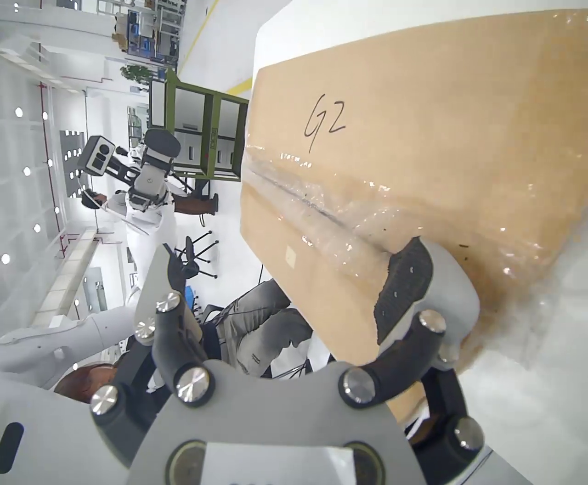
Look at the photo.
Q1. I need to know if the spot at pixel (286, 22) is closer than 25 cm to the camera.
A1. No

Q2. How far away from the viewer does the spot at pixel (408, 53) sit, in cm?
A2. Approx. 11.8 cm

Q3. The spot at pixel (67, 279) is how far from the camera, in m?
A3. Approx. 4.639 m

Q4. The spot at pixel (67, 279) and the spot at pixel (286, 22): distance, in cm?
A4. Approx. 674.2 cm

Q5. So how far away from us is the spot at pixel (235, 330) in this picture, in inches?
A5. Approx. 41.7 in

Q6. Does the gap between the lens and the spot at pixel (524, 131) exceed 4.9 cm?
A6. Yes

